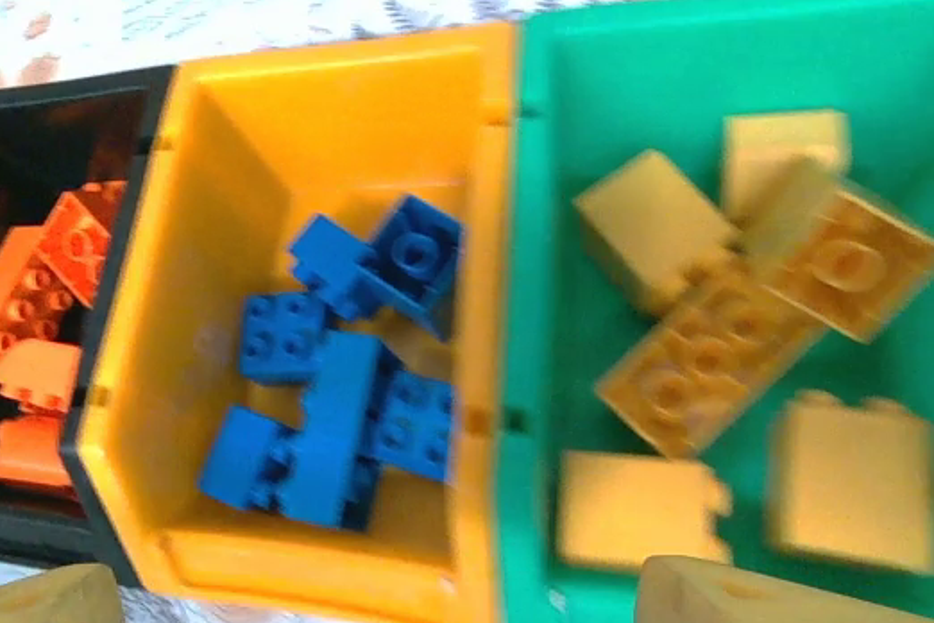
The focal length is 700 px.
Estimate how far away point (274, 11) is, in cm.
35.5
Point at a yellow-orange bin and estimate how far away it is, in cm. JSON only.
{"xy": [276, 138], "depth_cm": 26.5}
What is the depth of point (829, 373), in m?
0.218
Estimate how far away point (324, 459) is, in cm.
22.7
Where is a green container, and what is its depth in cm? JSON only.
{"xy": [628, 77], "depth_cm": 21.2}
